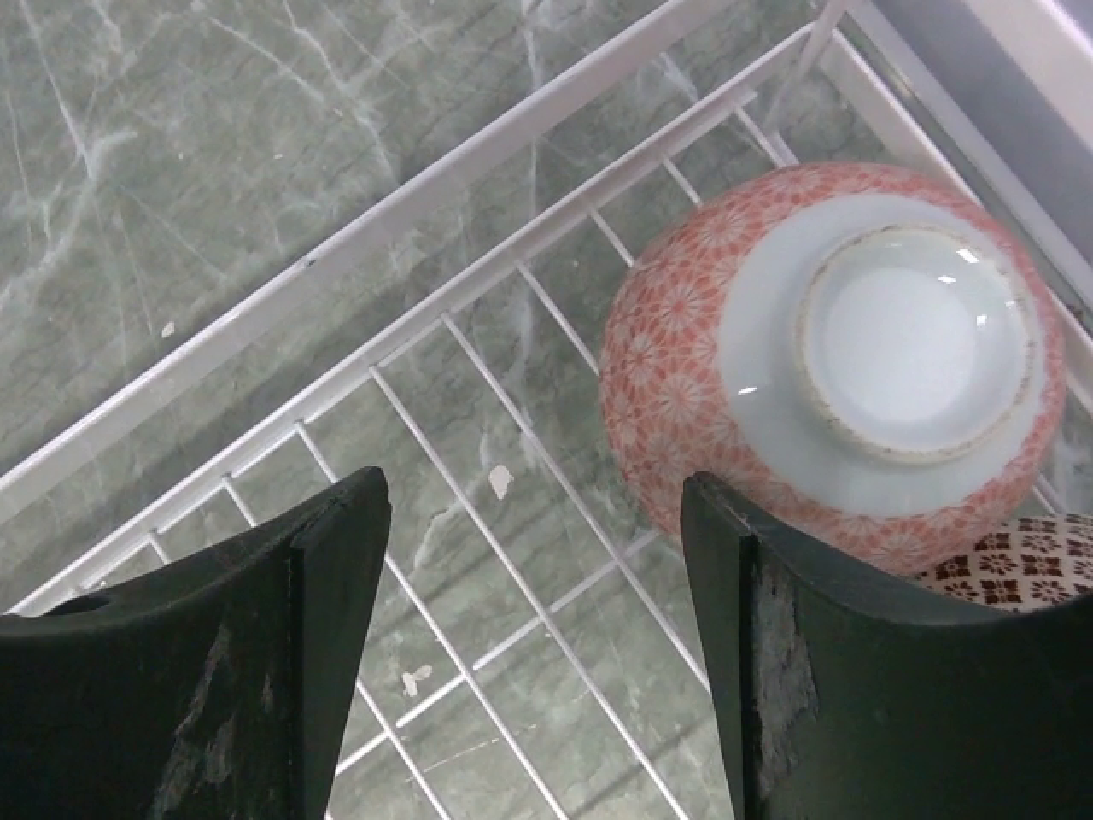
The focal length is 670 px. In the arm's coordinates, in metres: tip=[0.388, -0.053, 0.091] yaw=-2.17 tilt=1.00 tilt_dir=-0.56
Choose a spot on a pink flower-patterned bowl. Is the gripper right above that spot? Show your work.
Pink flower-patterned bowl: at (837, 342)
Going straight down, the gripper lands at: (566, 481)
Error right in the image ≈ 0.057 m
Error up in the image ≈ 0.026 m
Image right, in the arm's axes = (cos(yaw), sin(yaw)) = (cos(-2.17), sin(-2.17)) = (-0.564, -0.826)
Image up, in the arm's axes = (-sin(yaw), cos(yaw)) = (0.826, -0.564)
Move = error right * image right + error up * image up = 0.057 * (-0.564, -0.826) + 0.026 * (0.826, -0.564) = (-0.011, -0.062) m
Target = tip + move = (0.388, -0.053) + (-0.011, -0.062) = (0.377, -0.115) m
Length of the move = sqrt((-0.011)^2 + (-0.062)^2) = 0.063 m
Lined up (within 0.02 m)? 0.063 >= 0.02, so no
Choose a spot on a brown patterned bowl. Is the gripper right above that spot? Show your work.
Brown patterned bowl: at (1034, 562)
Going straight down, the gripper lands at: (566, 481)
Error right in the image ≈ 0.116 m
Error up in the image ≈ -0.020 m
Image right, in the arm's axes = (cos(yaw), sin(yaw)) = (cos(-2.17), sin(-2.17)) = (-0.564, -0.826)
Image up, in the arm's axes = (-sin(yaw), cos(yaw)) = (0.826, -0.564)
Move = error right * image right + error up * image up = 0.116 * (-0.564, -0.826) + (-0.020) * (0.826, -0.564) = (-0.082, -0.085) m
Target = tip + move = (0.388, -0.053) + (-0.082, -0.085) = (0.306, -0.138) m
Length of the move = sqrt((-0.082)^2 + (-0.085)^2) = 0.118 m
Lined up (within 0.02 m)? 0.118 >= 0.02, so no
